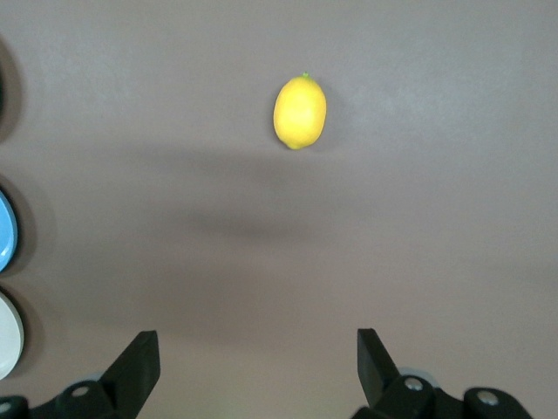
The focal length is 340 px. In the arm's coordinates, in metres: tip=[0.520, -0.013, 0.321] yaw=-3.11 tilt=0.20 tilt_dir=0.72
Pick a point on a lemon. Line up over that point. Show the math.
Lemon: at (299, 112)
Where the gripper would land: (305, 199)
Error right in the picture ≈ -0.005 m
Error up in the picture ≈ 0.114 m
Picture right, in the arm's axes = (cos(yaw), sin(yaw)) = (cos(-3.11), sin(-3.11)) = (-1.000, -0.032)
Picture up, in the arm's axes = (-sin(yaw), cos(yaw)) = (0.032, -1.000)
Move = error right × picture right + error up × picture up = -0.005 × (-1.000, -0.032) + 0.114 × (0.032, -1.000) = (0.009, -0.114) m
New position = tip + move = (0.520, -0.013) + (0.009, -0.114) = (0.529, -0.127) m
Distance to move = √(0.009² + (-0.114)²) = 0.114 m
Already lined up (within 0.02 m)? 0.114 ≥ 0.02, so no
